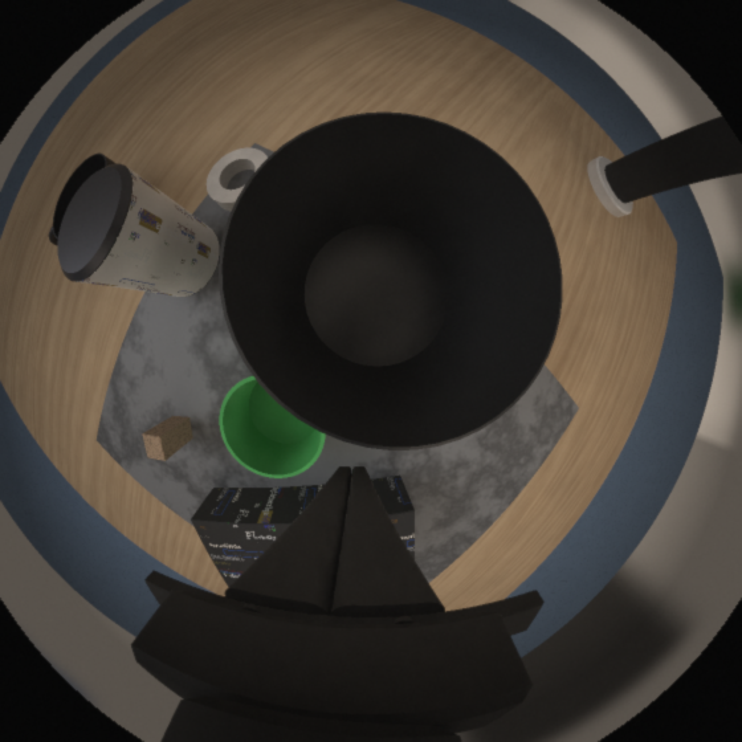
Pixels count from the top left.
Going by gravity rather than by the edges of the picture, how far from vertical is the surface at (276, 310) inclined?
11°.
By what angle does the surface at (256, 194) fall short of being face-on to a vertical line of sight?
87°.
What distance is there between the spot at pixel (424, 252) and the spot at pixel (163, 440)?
25.2 cm.
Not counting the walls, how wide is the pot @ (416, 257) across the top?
15.0 cm.
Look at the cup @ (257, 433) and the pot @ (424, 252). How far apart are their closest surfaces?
1.2 cm.
